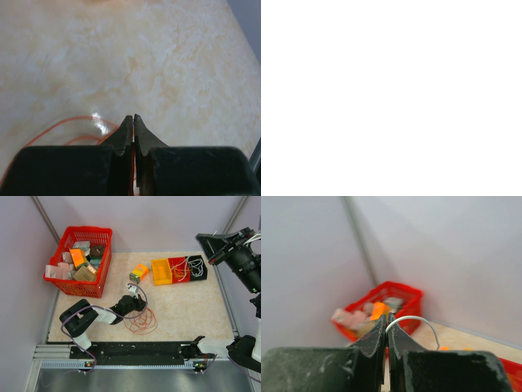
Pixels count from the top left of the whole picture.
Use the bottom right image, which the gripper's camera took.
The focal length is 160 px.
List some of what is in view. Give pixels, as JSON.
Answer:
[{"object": "white cable", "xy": [414, 317]}]

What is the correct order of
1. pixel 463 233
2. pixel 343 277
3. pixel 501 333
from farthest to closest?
pixel 343 277
pixel 501 333
pixel 463 233

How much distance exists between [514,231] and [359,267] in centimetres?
80.7

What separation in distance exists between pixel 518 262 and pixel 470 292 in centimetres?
22.6

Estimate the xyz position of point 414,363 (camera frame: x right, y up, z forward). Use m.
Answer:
(0.005, -0.014, 0.032)

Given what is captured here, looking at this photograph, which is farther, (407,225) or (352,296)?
(352,296)

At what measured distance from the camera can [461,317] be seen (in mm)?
858

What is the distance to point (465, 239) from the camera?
0.625 meters

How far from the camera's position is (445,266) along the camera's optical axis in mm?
747

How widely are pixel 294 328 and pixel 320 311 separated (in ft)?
0.486

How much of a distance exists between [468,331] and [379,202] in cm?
81.6

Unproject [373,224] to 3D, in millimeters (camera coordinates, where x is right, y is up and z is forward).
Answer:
(-102, 392, 881)

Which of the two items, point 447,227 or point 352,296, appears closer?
point 447,227

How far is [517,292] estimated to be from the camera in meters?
0.614

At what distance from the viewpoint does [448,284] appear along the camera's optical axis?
0.793m

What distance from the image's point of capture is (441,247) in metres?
0.705

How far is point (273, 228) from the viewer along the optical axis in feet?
2.203

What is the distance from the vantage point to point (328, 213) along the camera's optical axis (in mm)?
832
